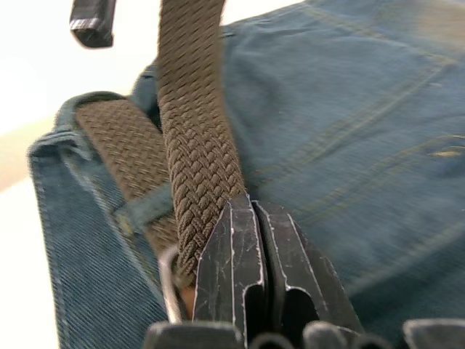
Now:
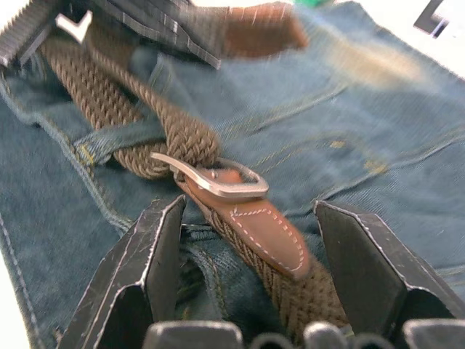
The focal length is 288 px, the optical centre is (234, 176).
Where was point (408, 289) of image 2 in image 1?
on the gripper
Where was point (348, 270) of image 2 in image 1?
on the gripper
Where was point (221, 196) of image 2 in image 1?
moved
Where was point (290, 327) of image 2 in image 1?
on the gripper
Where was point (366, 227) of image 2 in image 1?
on the gripper
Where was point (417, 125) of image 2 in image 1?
out of view
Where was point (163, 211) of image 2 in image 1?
on the gripper
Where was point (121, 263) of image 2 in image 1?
on the gripper
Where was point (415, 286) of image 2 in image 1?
on the gripper
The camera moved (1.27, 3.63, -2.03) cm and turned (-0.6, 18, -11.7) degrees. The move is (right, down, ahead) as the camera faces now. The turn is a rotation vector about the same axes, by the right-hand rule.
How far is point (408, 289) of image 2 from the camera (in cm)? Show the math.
Same point in image 1: it moves with the camera, so can't triangulate
Estimated depth ≈ 5.9 cm
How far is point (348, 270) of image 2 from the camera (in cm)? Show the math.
Same point in image 1: it moves with the camera, so can't triangulate
Estimated depth ≈ 8.1 cm
